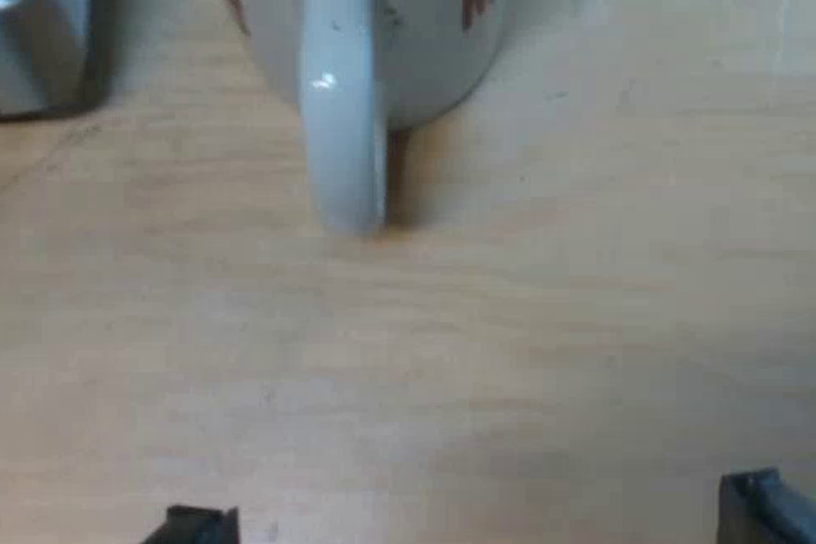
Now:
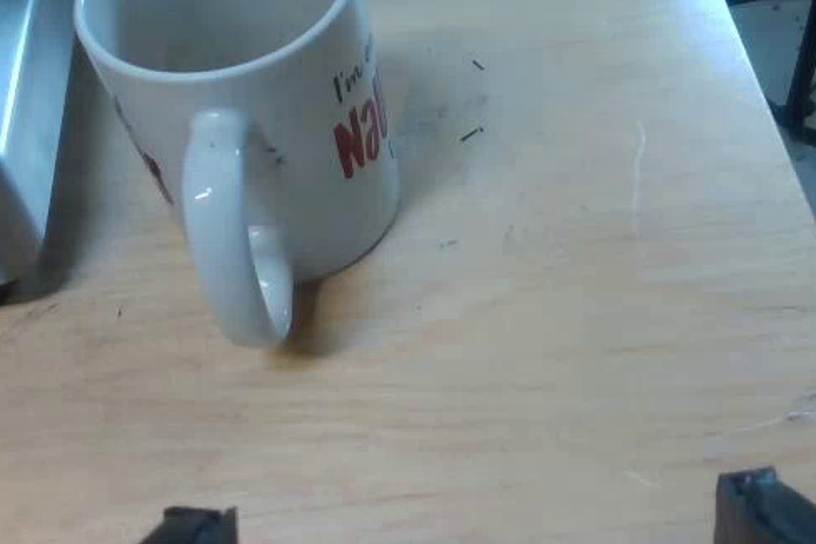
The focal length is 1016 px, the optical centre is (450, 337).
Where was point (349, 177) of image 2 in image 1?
[467, 29]
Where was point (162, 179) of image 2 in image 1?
[243, 14]
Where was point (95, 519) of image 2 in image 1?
[171, 397]
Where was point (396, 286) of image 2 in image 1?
[496, 145]
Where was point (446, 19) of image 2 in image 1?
out of view
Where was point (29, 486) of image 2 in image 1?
[94, 351]
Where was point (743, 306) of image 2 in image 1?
out of view
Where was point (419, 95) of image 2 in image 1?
out of view
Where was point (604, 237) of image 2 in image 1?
[737, 106]
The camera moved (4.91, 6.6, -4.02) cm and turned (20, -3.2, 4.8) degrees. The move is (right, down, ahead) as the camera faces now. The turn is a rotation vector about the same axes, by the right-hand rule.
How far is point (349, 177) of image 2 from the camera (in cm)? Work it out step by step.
Match in image 1: (467, 29)
Lens distortion: small
Without the rotation = (467, 29) rotated by (-20, 3.2, -4.8) degrees = (512, 389)
Parallax in y = 389 - 177 = 212 px
Pixels from centre = 389 - 337 = 52 px
Depth = (focal length · move down - pixels from centre · move ahead) / parallax = (1016 · 6.6 - 52 · (-4.02)) / 212 = (6705.6 - (-209.04)) / 212 = 6914.64 / 212 = 32.6 cm
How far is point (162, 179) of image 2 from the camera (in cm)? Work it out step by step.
Match in image 1: (243, 14)
Lens distortion: small
Without the rotation = (243, 14) rotated by (-20, 3.2, -4.8) degrees = (299, 395)
Parallax in y = 395 - 179 = 216 px
Pixels from centre = 395 - 337 = 58 px
Depth = (focal length · move down - pixels from centre · move ahead) / parallax = (1016 · 6.6 - 58 · (-4.02)) / 216 = (6705.6 - (-233.16)) / 216 = 6938.76 / 216 = 32.1 cm
